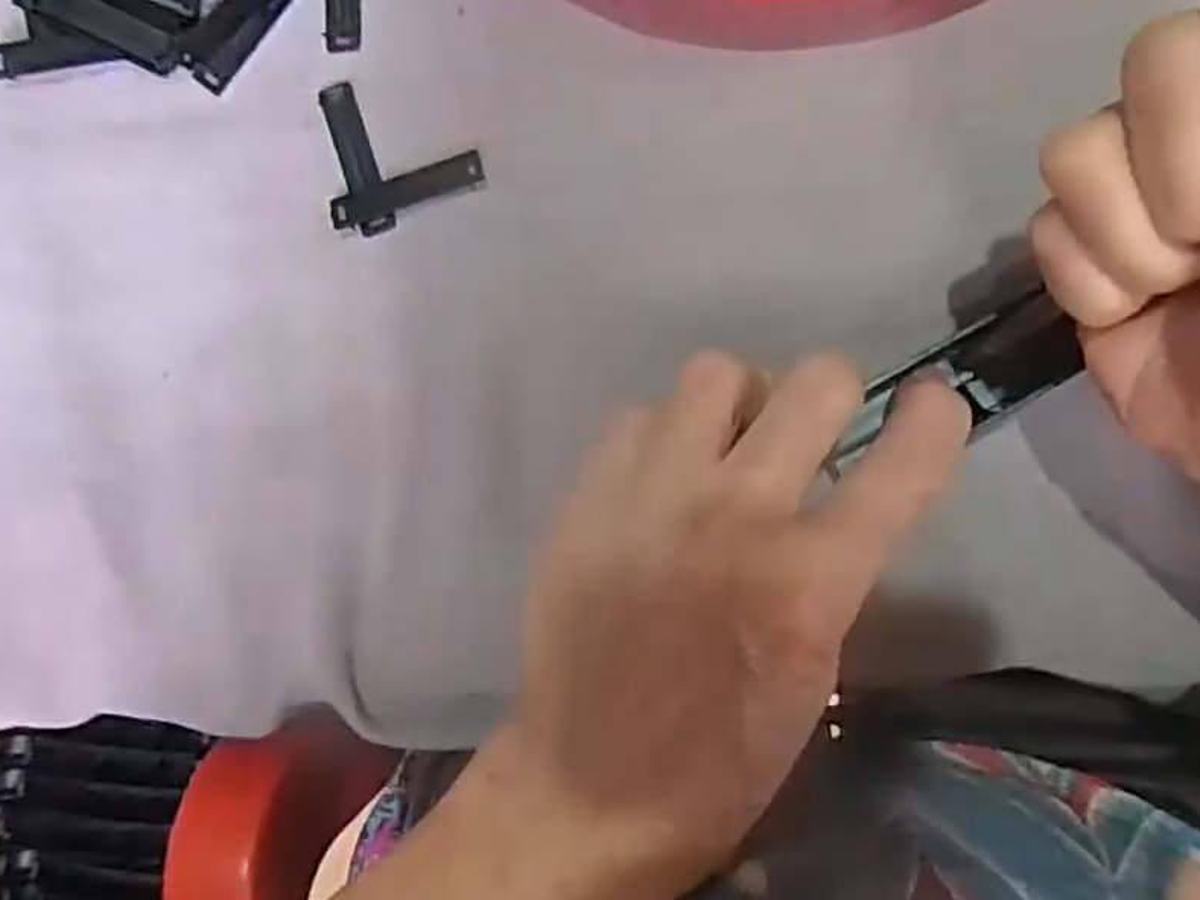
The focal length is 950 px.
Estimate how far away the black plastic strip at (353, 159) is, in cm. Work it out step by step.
Edge pixels: (323, 87), (370, 237)
True span ~ 4.6 cm
Apparent span = sqrt((370 - 323)**2 + (237 - 87)**2) = 157 px
Distance = focal length * true span / apparent span = 950 * 4.6 / 157 = 27.8 cm
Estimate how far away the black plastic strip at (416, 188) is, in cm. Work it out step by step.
Edge pixels: (333, 225), (484, 166)
True span ~ 4.7 cm
Apparent span = sqrt((484 - 333)**2 + (225 - 166)**2) = 162 px
Distance = focal length * true span / apparent span = 950 * 4.7 / 162 = 27.6 cm
